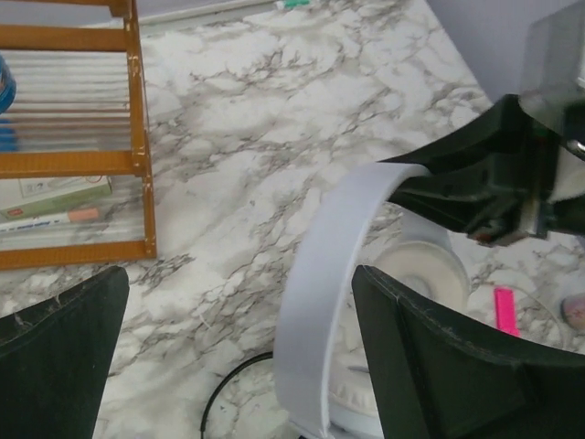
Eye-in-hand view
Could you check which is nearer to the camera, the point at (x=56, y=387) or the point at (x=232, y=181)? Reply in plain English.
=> It's the point at (x=56, y=387).
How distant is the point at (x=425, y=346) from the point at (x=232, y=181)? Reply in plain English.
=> Approximately 444 mm.
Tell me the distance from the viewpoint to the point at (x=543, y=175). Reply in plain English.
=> 203 mm.
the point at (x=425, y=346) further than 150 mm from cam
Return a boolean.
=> false
